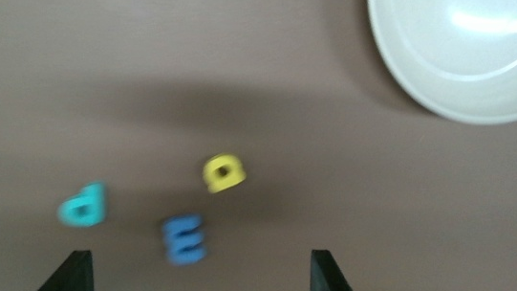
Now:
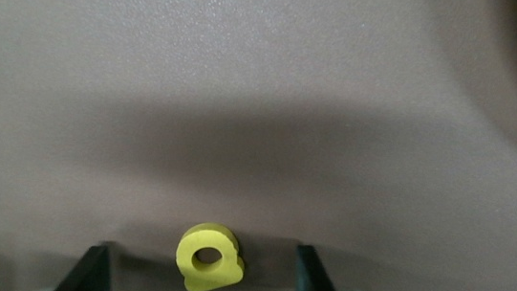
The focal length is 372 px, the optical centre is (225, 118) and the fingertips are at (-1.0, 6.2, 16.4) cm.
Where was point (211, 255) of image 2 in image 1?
[225, 169]
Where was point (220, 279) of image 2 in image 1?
[231, 182]
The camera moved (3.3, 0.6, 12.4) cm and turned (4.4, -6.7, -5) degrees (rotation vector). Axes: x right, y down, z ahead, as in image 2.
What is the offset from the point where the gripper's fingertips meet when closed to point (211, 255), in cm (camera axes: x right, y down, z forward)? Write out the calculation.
Match in image 1: (225, 169)
Lens distortion: small
Without the rotation = (225, 169) rotated by (-4.4, 6.7, 5) degrees = (263, 201)
Shift in y = 201 - 255 = -54 px
Pixels from centre = 201 - 118 = 83 px
Depth = (focal length * move down - pixels from centre * move ahead) / shift = (372 * 0.6 - 83 * 12.4) / (-54) = (223.2 - 1029.2) / (-54) = -806 / (-54) = 14.9 cm
Right of the camera = (x - centre x) * depth / focal length = (211 - 225) * 14.9 / 372 = -0.6 cm
Down from the camera = (y - centre y) * depth / focal length = (255 - 118) * 14.9 / 372 = 5.5 cm
Offset = (right, down, depth) - fingertips = (-0.6, 5.5, 14.9) - (-1.0, 6.2, 16.4) = (0.4, -0.7, -1.5) cm
Between the fingers? yes
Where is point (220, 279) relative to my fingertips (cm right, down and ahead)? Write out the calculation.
Match in image 1: (231, 182)
Lens distortion: small
Without the rotation = (231, 182) rotated by (-4.4, 6.7, 5) degrees = (268, 215)
Shift in y = 215 - 279 = -64 px
Pixels from centre = 215 - 118 = 97 px
Depth = (focal length * move down - pixels from centre * move ahead) / shift = (372 * 0.6 - 97 * 12.4) / (-64) = (223.2 - 1202.8) / (-64) = -979.6 / (-64) = 15.3 cm
Right of the camera = (x - centre x) * depth / focal length = (220 - 225) * 15.3 / 372 = -0.2 cm
Down from the camera = (y - centre y) * depth / focal length = (279 - 118) * 15.3 / 372 = 6.6 cm
Offset = (right, down, depth) - fingertips = (-0.2, 6.6, 15.3) - (-1.0, 6.2, 16.4) = (0.8, 0.4, -1.1) cm
Between the fingers? yes
